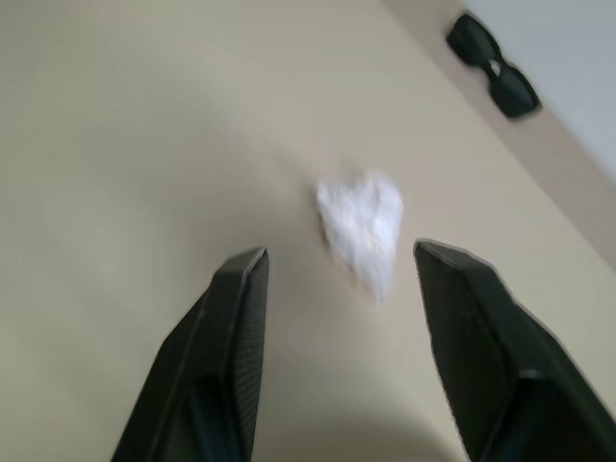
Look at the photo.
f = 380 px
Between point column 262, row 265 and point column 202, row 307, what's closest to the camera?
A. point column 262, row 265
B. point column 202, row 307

B.

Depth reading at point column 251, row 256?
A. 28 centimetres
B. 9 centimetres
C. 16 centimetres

B.

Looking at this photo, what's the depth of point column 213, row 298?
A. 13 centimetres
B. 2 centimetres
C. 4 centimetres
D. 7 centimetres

D.

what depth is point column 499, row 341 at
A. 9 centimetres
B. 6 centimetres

B.

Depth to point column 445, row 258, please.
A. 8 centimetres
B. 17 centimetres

A.

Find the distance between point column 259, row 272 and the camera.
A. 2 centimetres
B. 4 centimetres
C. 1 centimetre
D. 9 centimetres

D.

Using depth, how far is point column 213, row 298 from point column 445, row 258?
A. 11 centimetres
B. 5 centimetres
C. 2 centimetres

B.

